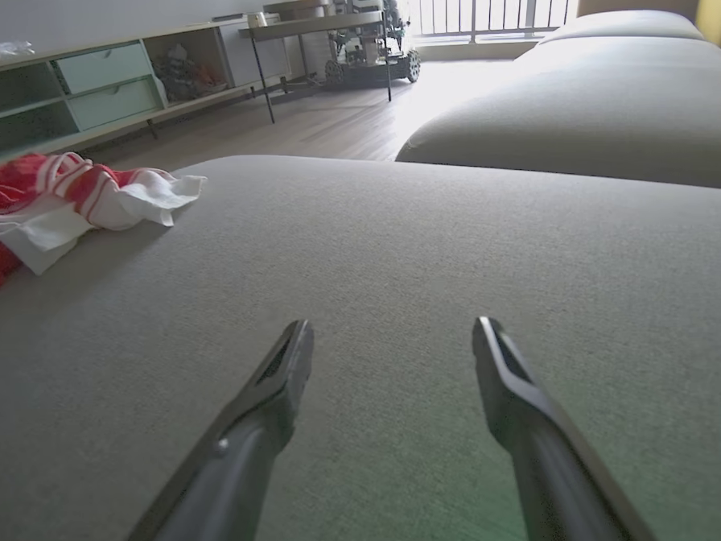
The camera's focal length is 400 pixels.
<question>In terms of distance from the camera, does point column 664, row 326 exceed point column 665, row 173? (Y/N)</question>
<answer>N</answer>
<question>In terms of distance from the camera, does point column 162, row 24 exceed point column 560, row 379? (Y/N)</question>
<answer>Y</answer>
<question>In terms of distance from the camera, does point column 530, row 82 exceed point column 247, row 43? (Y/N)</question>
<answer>N</answer>
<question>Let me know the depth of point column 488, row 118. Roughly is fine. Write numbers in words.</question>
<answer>fifty-six centimetres</answer>
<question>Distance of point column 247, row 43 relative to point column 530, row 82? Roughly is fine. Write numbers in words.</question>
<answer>two hundred five centimetres</answer>
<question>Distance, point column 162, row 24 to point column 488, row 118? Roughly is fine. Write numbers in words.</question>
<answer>two hundred thirty-six centimetres</answer>
